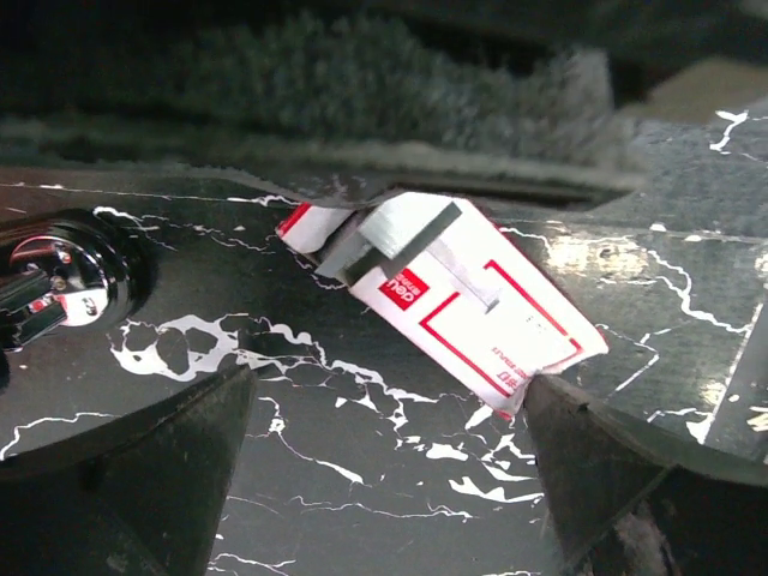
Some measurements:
(1) Would you say the red-and-white box at (471, 300) is less than 3.1 inches from the gripper's fingertips?
Solution: yes
